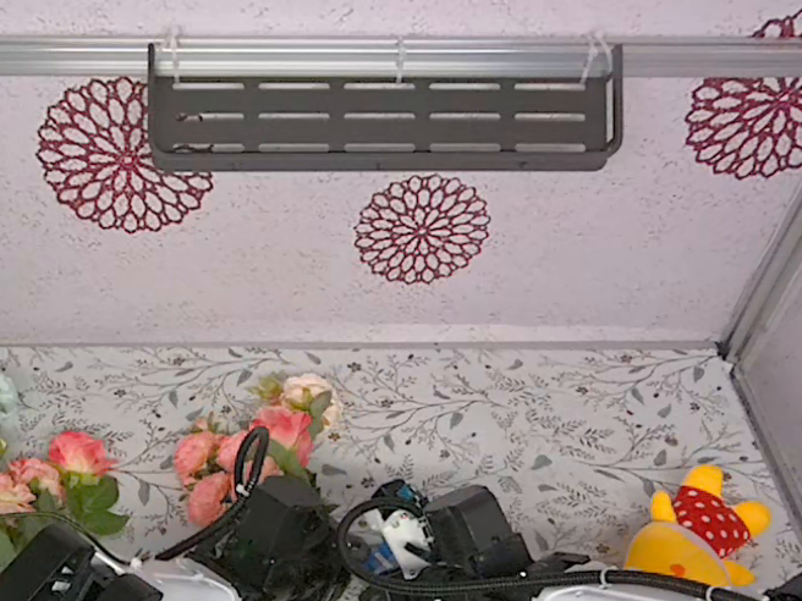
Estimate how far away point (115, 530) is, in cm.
106.3
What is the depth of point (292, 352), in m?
1.24
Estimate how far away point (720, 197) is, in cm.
111.0
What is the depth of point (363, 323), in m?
1.26
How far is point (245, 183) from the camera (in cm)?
109.2
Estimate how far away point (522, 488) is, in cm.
109.5
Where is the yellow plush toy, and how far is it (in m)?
(696, 533), 0.971 m
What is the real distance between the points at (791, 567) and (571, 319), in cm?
43.0
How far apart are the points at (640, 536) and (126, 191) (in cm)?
70.9
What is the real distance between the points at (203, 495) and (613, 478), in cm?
50.1
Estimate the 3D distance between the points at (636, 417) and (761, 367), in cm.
23.5
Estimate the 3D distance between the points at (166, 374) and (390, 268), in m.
0.33
